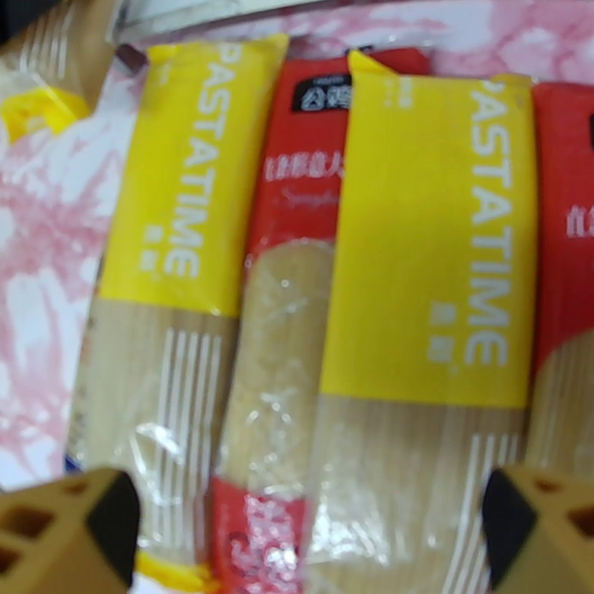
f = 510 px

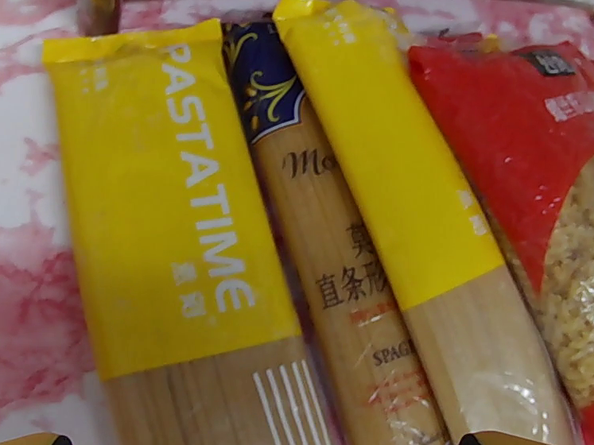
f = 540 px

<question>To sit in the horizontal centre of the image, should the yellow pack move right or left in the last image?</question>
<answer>right</answer>
